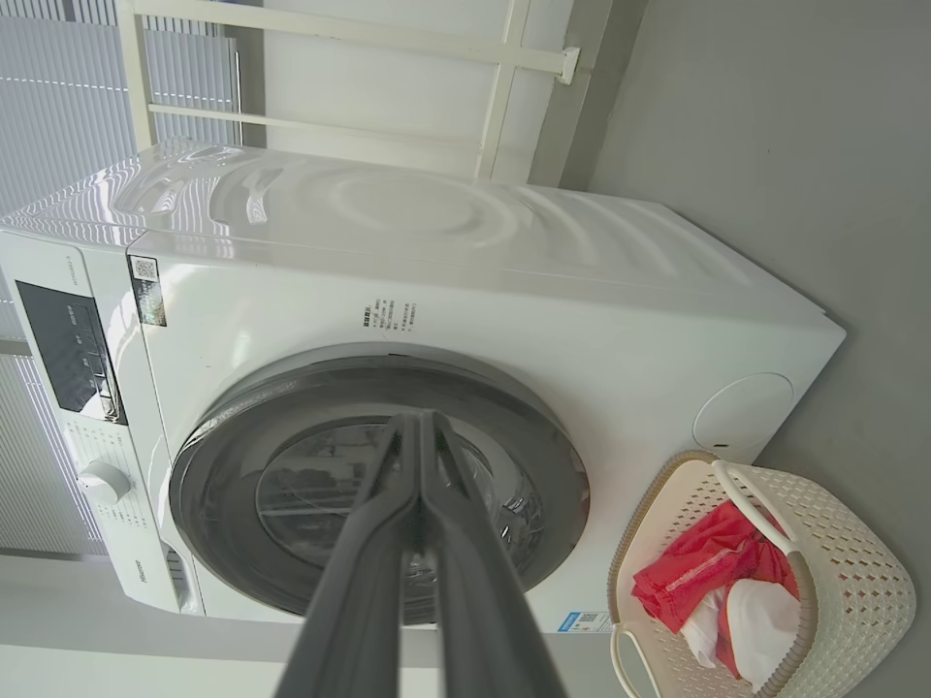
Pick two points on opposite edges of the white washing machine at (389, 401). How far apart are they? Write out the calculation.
True span ≈ 74.8 cm
Edge pixels: (36, 358), (761, 448)
Span in pixels = √((761 − 36)² + (448 − 358)²) = 731 px
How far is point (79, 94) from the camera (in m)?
1.135
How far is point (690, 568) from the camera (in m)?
0.545
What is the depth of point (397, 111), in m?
1.152
